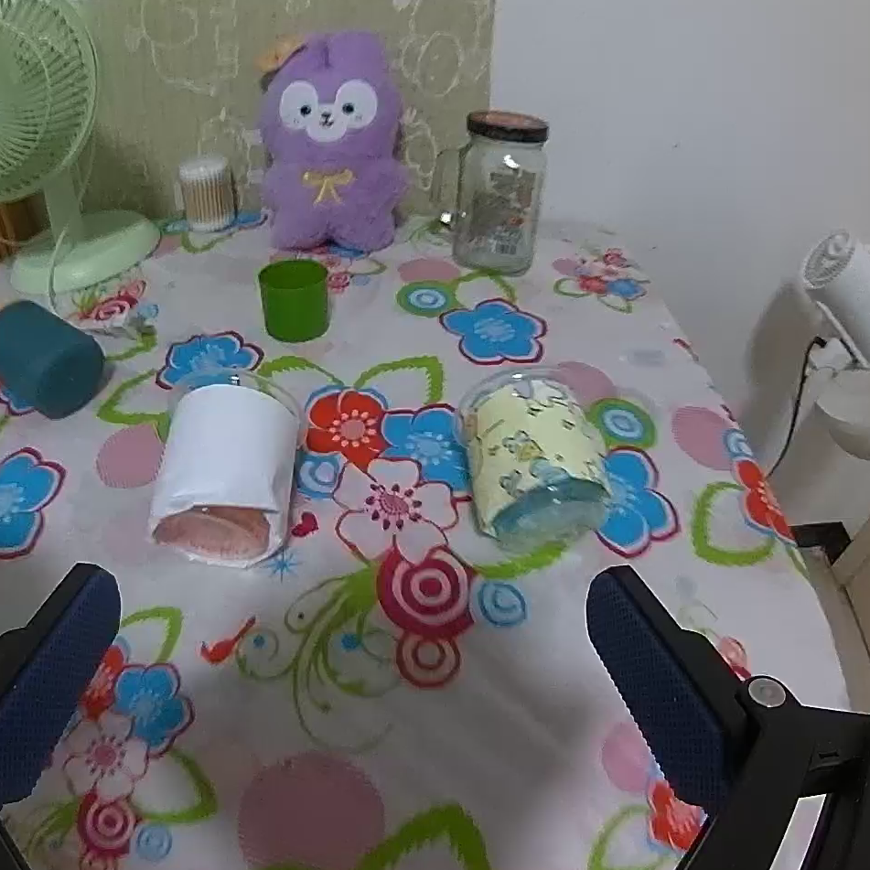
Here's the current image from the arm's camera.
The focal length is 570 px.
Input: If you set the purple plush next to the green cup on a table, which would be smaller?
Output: the green cup
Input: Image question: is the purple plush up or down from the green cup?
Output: up
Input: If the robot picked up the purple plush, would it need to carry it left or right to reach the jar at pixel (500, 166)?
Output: right
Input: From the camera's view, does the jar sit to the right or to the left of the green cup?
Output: right
